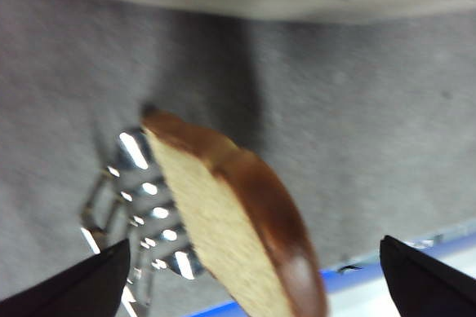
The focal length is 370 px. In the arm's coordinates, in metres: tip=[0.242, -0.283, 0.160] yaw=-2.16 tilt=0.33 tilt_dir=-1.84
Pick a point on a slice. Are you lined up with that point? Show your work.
Slice: pixel (235, 232)
Where the gripper would land: (239, 234)
Error right in the picture ~ 0.001 m
Error up in the picture ~ -0.004 m
Picture right, in the arm's axes = (cos(yaw), sin(yaw)) = (cos(-2.16), sin(-2.16)) = (-0.556, -0.831)
Picture up, in the arm's axes = (-sin(yaw), cos(yaw)) = (0.831, -0.556)
Move = error right * picture right + error up * picture up = 0.001 * (-0.556, -0.831) + (-0.004) * (0.831, -0.556) = (-0.004, 0.001) m
Goal = tip + move = (0.242, -0.283) + (-0.004, 0.001) = (0.238, -0.282) m
Length of the move = sqrt((-0.004)**2 + 0.001**2) = 0.004 m
Lined up (within 0.02 m)? 0.004 < 0.02, so yes
